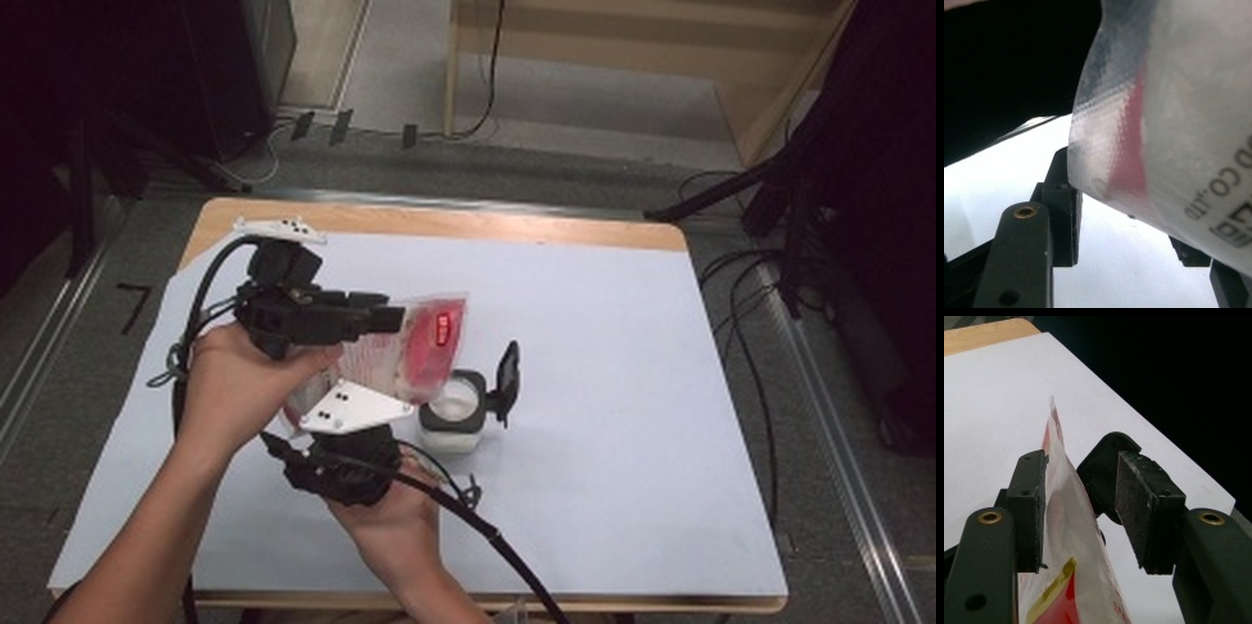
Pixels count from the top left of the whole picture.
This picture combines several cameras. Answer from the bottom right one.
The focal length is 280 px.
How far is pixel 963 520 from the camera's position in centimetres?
28.7

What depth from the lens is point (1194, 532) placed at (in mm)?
74

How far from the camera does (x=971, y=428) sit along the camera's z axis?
1.164 ft

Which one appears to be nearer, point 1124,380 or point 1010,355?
point 1010,355

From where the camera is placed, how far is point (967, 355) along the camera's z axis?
0.43m

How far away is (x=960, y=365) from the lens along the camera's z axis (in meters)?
0.41

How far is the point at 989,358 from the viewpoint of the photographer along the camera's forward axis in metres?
0.45

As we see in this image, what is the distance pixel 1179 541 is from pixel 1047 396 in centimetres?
42.2

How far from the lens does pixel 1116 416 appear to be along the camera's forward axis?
524 millimetres

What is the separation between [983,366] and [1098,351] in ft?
1.56

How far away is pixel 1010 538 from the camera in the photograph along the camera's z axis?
0.206 ft

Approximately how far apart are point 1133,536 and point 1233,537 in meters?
0.03

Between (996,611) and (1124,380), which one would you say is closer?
(996,611)

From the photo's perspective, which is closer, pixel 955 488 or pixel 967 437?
pixel 955 488

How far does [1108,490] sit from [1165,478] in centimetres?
16.7

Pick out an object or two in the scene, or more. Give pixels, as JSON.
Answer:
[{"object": "pouch", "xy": [1065, 509]}]

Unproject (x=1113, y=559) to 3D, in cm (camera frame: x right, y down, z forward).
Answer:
(1.9, 11.3, 36.0)

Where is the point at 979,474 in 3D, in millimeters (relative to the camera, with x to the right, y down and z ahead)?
(-146, 6, 325)
